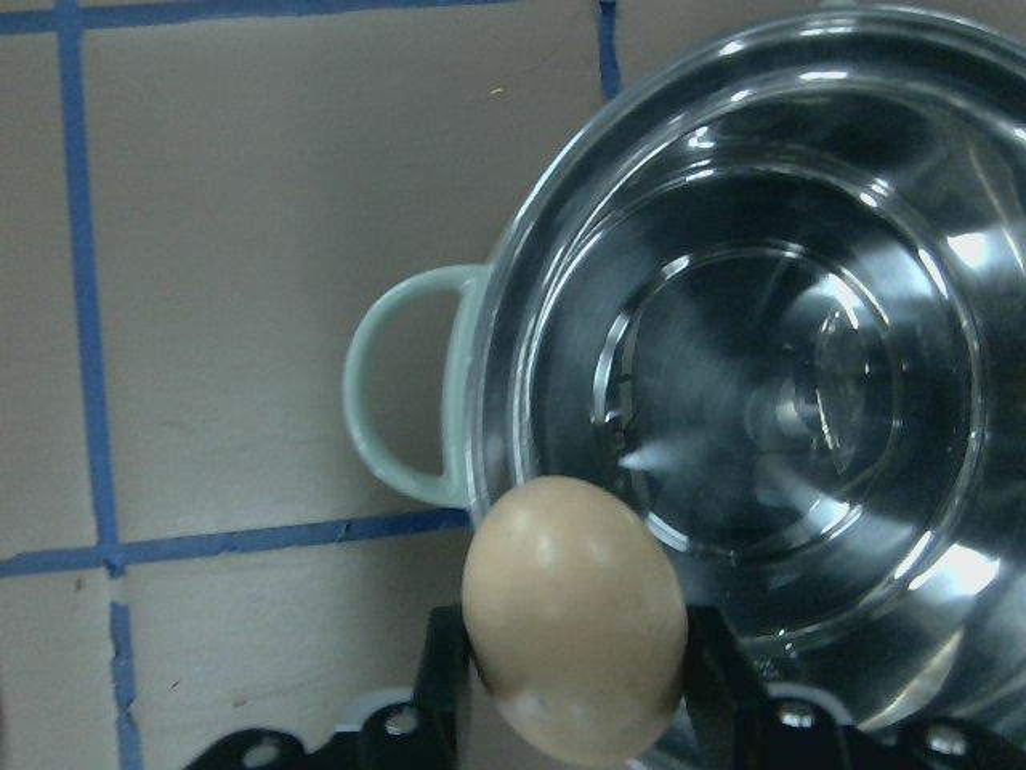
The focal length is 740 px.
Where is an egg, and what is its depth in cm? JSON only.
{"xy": [574, 618], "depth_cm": 13.8}
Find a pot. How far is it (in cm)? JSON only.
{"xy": [743, 320], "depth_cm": 29.7}
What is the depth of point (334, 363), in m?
0.328
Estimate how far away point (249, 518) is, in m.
0.325
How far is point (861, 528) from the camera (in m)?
0.300
